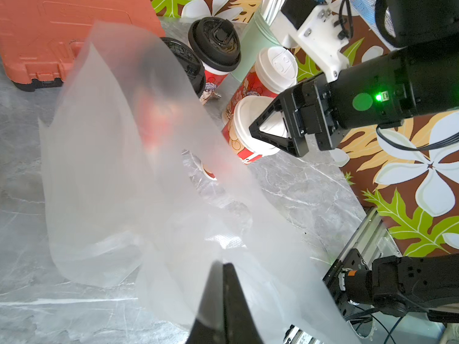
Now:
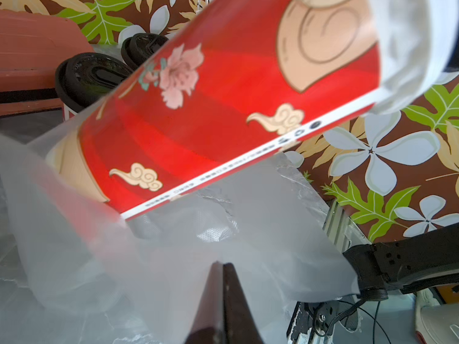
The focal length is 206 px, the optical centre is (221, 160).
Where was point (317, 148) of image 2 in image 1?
[367, 150]
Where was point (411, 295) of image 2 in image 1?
[439, 325]
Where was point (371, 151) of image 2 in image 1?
[430, 166]
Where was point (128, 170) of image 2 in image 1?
moved
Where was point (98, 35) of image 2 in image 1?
[165, 8]
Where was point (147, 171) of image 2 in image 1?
moved
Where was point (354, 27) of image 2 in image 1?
moved
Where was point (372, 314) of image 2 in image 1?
[387, 328]
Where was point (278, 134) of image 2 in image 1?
moved
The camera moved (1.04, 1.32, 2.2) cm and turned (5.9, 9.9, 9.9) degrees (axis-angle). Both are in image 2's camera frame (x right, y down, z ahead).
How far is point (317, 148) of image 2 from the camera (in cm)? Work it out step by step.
Same point in image 1: (367, 150)
Lens distortion: small
Corrected for the turn = (367, 150) rotated by (-5.9, -9.9, -9.9) degrees = (317, 152)
Parallax in y = 152 - 148 = 4 px, too small to triangulate
Depth by eye: about 69.6 cm
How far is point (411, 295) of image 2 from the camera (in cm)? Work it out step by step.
Same point in image 1: (439, 325)
Lens distortion: small, but non-square pixels can throw off triangulation
Depth by eye: about 65.6 cm
